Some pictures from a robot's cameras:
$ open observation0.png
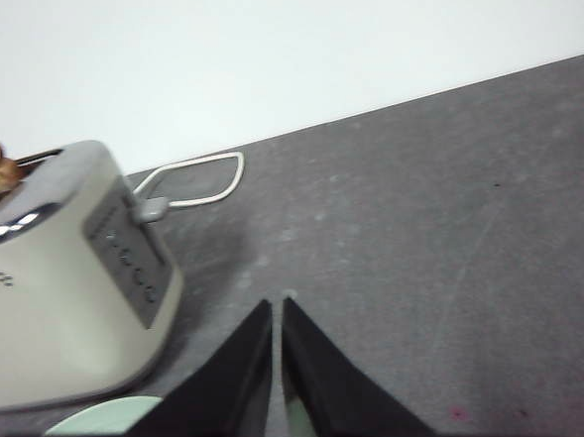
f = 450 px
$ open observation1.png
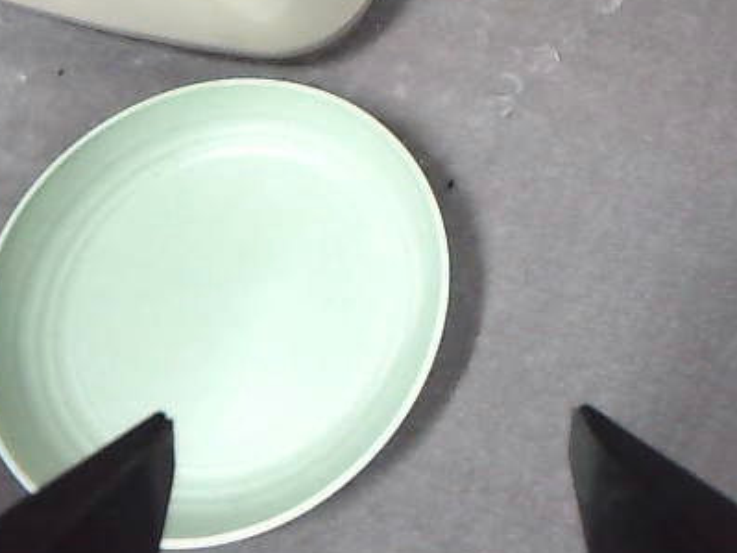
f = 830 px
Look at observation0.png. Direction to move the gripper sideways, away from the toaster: right.
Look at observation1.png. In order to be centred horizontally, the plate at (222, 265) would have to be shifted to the right.
